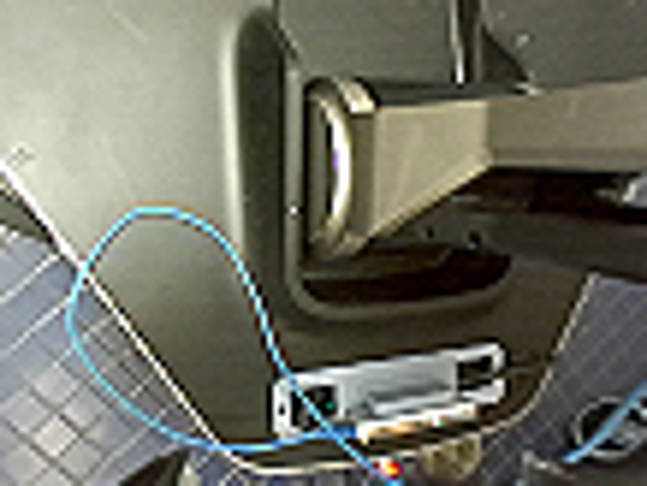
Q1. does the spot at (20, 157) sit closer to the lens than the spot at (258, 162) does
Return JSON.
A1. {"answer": true}

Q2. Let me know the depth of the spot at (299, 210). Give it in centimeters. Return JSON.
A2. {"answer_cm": 37.3}

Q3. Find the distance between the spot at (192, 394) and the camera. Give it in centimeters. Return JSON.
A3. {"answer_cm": 37.5}

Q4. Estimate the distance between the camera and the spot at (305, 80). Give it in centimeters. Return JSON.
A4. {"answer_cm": 44.2}

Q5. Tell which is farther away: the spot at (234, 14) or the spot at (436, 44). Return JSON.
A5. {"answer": "spot at (436, 44)"}

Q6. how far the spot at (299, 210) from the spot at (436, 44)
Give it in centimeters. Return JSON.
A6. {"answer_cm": 22.9}

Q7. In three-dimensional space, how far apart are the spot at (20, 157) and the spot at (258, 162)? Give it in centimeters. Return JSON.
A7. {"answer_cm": 15.7}

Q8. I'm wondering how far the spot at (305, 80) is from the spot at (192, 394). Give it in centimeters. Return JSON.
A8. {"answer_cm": 26.4}

